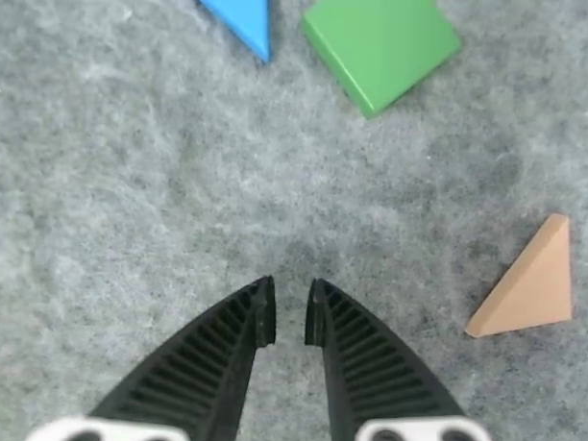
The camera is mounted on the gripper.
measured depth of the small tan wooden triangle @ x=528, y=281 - 13.5cm
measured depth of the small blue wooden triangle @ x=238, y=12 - 12.4cm
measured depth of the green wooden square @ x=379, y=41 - 12.6cm
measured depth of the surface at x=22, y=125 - 12.9cm
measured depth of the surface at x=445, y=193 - 14.0cm
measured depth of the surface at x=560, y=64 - 14.1cm
